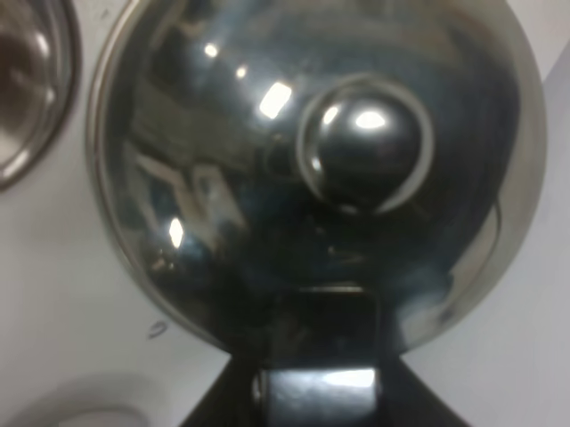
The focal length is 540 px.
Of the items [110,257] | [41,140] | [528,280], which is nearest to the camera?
[41,140]

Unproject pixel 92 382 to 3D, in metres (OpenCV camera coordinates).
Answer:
(-0.083, 0.072, 0.233)

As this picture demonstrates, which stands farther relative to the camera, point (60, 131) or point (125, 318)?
point (125, 318)

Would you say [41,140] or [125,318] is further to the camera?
[125,318]

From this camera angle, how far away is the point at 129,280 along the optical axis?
0.232 meters

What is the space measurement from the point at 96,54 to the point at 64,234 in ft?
0.225

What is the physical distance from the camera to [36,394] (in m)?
0.220

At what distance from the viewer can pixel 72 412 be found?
0.228 m

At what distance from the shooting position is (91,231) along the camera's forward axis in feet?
0.691

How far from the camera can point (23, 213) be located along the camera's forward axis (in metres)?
0.192

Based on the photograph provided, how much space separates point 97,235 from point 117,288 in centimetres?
2.8

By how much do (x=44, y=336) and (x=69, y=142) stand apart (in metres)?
0.081

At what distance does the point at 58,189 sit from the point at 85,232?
0.070ft

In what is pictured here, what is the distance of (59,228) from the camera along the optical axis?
0.202 meters

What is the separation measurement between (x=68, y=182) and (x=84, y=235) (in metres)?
0.023

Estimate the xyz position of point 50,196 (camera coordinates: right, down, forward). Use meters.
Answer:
(-0.084, -0.007, 0.195)

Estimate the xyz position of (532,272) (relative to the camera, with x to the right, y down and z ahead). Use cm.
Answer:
(16.9, 4.0, 37.7)

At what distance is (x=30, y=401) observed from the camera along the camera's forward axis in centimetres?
22.0

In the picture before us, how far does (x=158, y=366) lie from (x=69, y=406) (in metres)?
0.043

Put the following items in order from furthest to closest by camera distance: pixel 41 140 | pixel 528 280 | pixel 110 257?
pixel 528 280, pixel 110 257, pixel 41 140

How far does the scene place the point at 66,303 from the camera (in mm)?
217

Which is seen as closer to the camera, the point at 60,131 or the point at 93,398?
the point at 60,131

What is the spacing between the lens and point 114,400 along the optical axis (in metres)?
0.242
